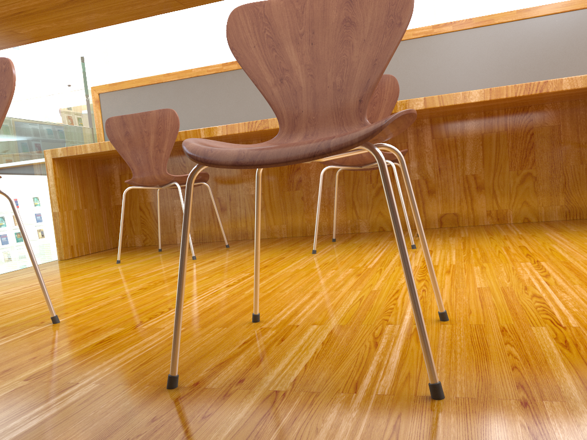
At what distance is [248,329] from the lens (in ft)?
3.58

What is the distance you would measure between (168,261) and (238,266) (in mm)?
495

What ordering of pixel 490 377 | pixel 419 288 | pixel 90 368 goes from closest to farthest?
pixel 490 377
pixel 90 368
pixel 419 288

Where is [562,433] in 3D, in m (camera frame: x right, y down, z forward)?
(0.30, 0.24, 0.56)

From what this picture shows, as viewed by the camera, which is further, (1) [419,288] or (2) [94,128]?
(2) [94,128]

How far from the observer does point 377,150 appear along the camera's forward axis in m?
0.71

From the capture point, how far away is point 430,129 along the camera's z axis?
2.57 metres

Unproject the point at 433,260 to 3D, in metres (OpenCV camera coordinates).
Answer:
(0.47, 0.14, 1.70)

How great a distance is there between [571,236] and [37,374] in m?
1.83

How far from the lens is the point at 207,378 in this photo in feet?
2.72

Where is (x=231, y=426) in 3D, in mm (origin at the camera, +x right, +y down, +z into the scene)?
(-79, 266, 655)

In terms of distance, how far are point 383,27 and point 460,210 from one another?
5.74ft

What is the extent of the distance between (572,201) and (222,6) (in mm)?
9628

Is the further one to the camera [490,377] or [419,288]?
[419,288]

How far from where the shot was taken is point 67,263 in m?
2.61

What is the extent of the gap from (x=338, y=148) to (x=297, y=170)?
2.11m

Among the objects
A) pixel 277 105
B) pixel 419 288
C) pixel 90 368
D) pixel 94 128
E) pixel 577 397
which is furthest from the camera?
pixel 94 128

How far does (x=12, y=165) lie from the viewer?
8.36ft

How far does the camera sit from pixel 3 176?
2.49 meters

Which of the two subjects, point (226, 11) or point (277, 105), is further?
point (226, 11)

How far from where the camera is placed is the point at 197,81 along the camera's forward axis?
298cm

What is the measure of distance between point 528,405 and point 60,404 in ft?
2.19

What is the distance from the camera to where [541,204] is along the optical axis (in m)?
2.45
